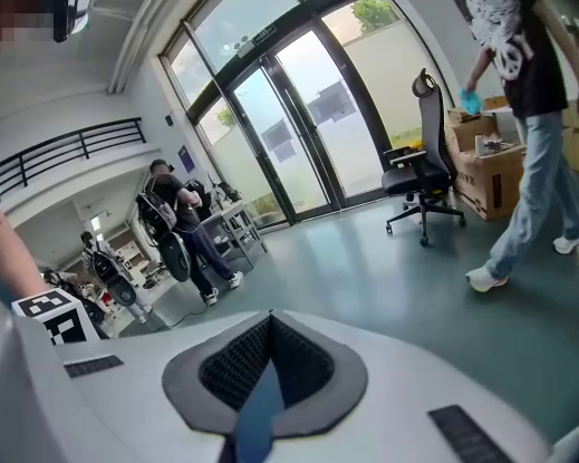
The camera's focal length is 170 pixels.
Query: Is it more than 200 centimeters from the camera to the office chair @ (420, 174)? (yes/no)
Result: no
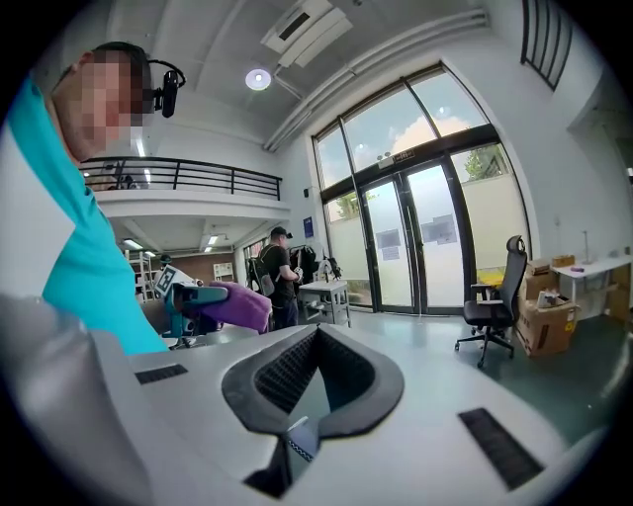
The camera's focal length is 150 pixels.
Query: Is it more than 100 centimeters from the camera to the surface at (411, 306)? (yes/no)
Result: yes
